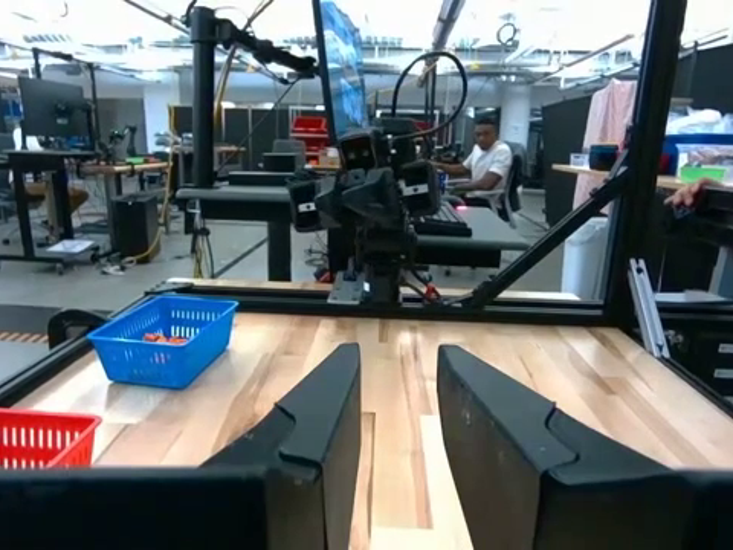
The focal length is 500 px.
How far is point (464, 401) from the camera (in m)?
0.086
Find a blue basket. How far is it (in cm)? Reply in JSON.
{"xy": [139, 361], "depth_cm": 51.4}
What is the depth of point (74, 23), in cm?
460.6
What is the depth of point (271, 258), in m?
2.908
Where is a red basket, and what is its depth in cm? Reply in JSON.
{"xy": [0, 437], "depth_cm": 36.7}
